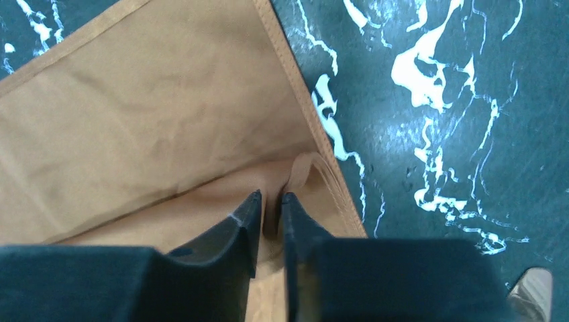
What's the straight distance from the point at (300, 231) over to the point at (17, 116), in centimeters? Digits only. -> 23.5
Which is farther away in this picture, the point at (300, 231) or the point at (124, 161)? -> point at (124, 161)
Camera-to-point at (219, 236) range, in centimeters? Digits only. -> 8.9
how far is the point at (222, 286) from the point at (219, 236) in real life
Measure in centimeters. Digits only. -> 1.6
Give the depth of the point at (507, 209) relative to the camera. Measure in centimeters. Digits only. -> 17.6
